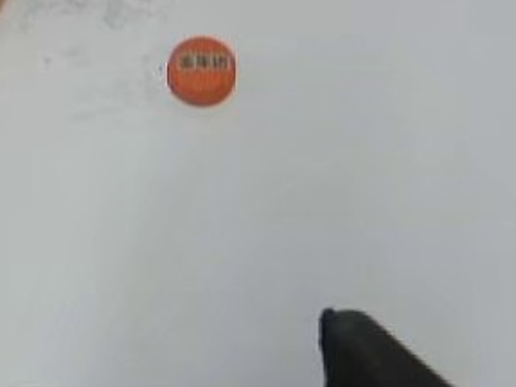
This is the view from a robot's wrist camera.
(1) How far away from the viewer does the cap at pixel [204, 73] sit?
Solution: 0.364 meters
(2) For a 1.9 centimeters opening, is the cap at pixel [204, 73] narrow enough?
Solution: no
